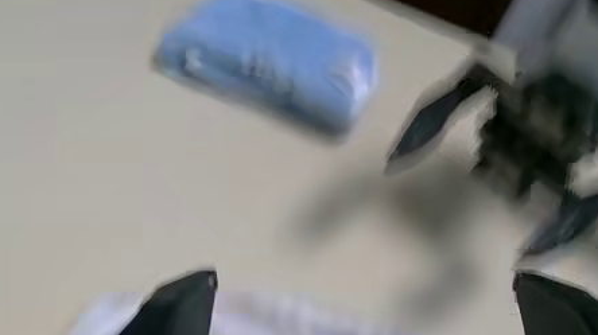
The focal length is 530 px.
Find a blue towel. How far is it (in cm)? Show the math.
Position in the image: (253, 46)
Edges: (182, 22), (372, 91)
Apparent size = √((372 − 182)² + (91 − 22)²) = 202 px
Actual size ≈ 15.6 cm
Depth = focal length × actual size / apparent size = 530 × 15.6 / 202 = 40.9 cm
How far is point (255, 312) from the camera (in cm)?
27.9
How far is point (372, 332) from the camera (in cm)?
29.8
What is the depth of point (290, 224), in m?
0.339
